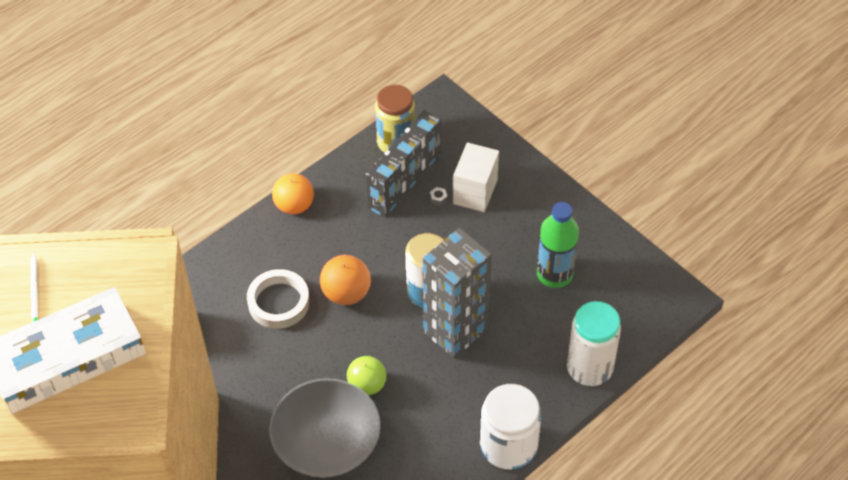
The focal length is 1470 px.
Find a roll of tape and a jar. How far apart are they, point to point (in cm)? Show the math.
Roll of tape: pixel (278, 279), depth: about 238.8 cm
Jar: pixel (593, 343), depth: about 218.1 cm
Gap in the image plane: about 49.6 cm
Depth gap = 238.8 - 218.1 = 20.7 cm
Distance = sqrt(gap in the image plane^2 + depth gap^2) = sqrt(49.6^2 + 20.7^2) = 53.7 cm
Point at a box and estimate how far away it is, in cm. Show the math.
Pixel: (404, 163)
Edge pixels: (368, 204), (440, 120)
Span in pixels = sqrt((440 - 368)^2 + (204 - 120)^2) = 111 px
Real span: about 18.7 cm
Depth = focal length * real span / span in pixels = 1470 * 18.7 / 111 = 247.6 cm
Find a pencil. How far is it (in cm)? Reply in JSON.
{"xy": [34, 288], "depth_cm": 186.5}
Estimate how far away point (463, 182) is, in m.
2.431
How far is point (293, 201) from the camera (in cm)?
243.4
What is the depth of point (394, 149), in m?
2.436
